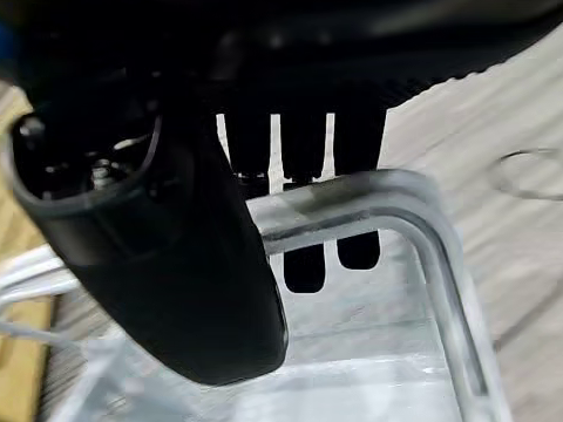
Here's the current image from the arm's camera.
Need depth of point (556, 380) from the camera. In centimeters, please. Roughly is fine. approx. 58 centimeters
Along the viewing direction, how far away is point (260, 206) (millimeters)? approx. 110 millimeters
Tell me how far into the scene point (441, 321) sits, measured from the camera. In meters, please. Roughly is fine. approx. 0.13 meters
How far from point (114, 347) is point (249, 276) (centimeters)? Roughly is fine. approx. 26 centimeters
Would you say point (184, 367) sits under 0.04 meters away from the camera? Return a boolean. false
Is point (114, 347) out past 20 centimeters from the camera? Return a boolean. true
